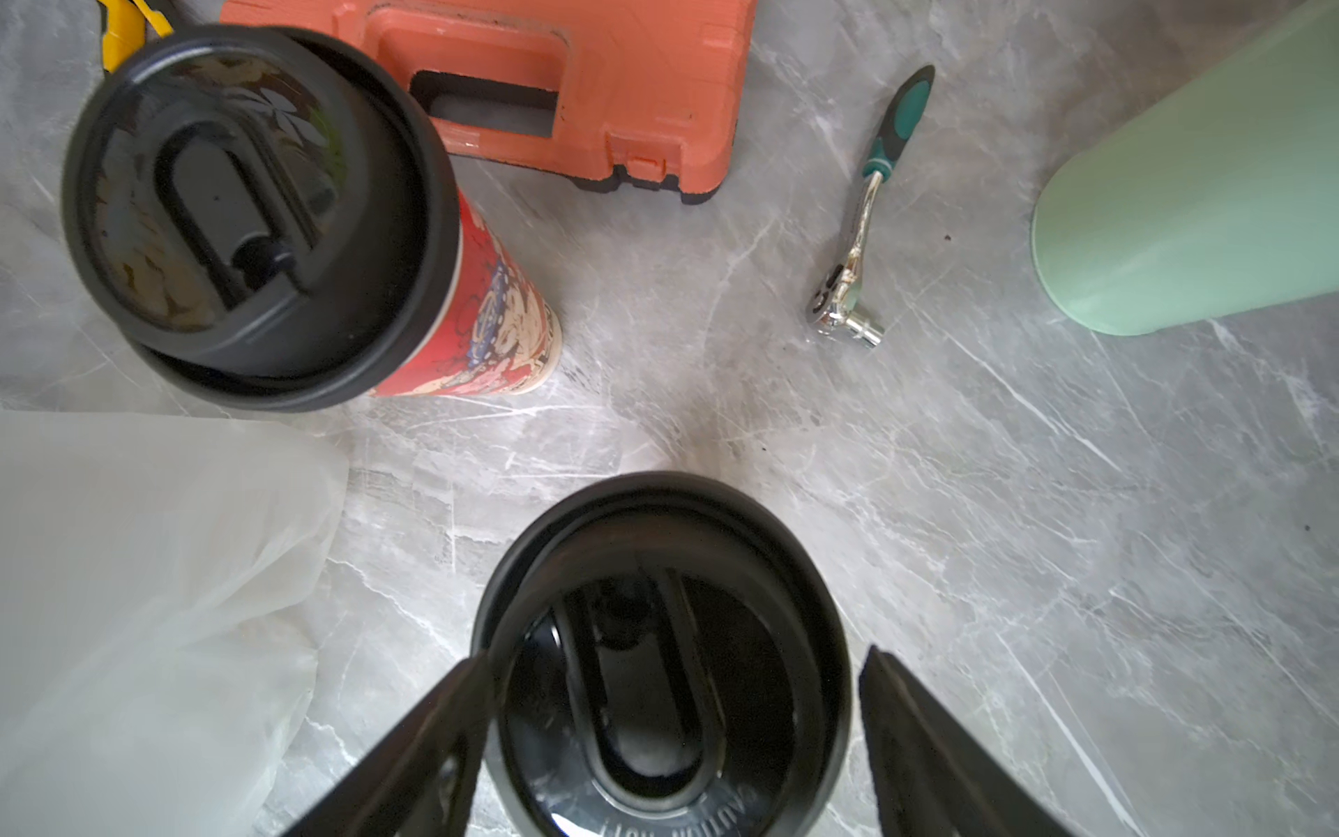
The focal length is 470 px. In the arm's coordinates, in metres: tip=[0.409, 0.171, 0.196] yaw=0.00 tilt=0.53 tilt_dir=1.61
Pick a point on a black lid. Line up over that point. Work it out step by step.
Black lid: at (262, 219)
Going straight down, the gripper lands at: (676, 529)
Error right in the image ≈ -0.088 m
Error up in the image ≈ 0.090 m
Image right, in the arm's axes = (cos(yaw), sin(yaw)) = (cos(0.00), sin(0.00)) = (1.000, 0.000)
Image up, in the arm's axes = (-sin(yaw), cos(yaw)) = (0.000, 1.000)
Move = error right × image right + error up × image up = -0.088 × (1.000, 0.000) + 0.090 × (0.000, 1.000) = (-0.088, 0.090) m
New position = tip + move = (0.409, 0.171) + (-0.088, 0.090) = (0.321, 0.261) m
Length of the move = √((-0.088)² + 0.090²) = 0.126 m
Lined up already (within 0.02 m)? 0.126 ≥ 0.02, so no
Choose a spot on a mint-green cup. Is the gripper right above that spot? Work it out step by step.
Mint-green cup: at (1188, 222)
Going straight down, the gripper lands at: (676, 529)
Error right in the image ≈ 0.216 m
Error up in the image ≈ 0.135 m
Image right, in the arm's axes = (cos(yaw), sin(yaw)) = (cos(0.00), sin(0.00)) = (1.000, 0.000)
Image up, in the arm's axes = (-sin(yaw), cos(yaw)) = (0.000, 1.000)
Move = error right × image right + error up × image up = 0.216 × (1.000, 0.000) + 0.135 × (0.000, 1.000) = (0.216, 0.135) m
New position = tip + move = (0.409, 0.171) + (0.216, 0.135) = (0.625, 0.306) m
Length of the move = √(0.216² + 0.135²) = 0.255 m
Lined up (within 0.02 m)? 0.255 ≥ 0.02, so no
